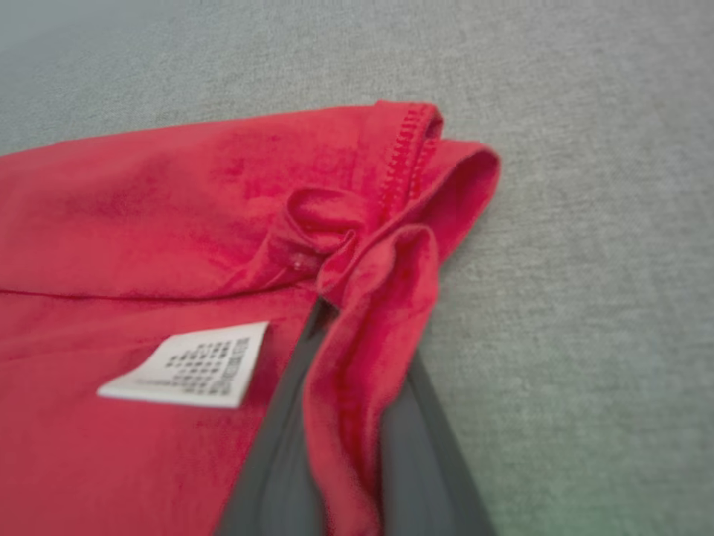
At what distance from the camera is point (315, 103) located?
0.463 feet

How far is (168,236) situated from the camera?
0.11m

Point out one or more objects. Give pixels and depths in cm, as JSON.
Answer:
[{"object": "small white care label", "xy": [185, 365], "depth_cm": 8.1}]

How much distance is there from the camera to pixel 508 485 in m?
0.08

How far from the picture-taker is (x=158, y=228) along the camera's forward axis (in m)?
0.11

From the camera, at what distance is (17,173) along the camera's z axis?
0.13 meters

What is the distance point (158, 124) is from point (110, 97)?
55 mm

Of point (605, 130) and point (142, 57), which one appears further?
point (142, 57)

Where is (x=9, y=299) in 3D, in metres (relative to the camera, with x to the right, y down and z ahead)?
(-0.123, 0.011, 0.123)

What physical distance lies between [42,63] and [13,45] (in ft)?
0.37

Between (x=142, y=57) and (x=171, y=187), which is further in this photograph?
(x=142, y=57)

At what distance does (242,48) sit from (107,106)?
7.5 centimetres

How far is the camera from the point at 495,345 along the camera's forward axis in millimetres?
89

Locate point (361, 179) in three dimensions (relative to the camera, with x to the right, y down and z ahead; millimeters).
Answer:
(1, -25, 100)

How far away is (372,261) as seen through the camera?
83 millimetres

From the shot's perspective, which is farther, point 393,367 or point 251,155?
point 251,155

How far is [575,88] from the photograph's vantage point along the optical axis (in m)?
0.12

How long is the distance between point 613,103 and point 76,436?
0.19 metres
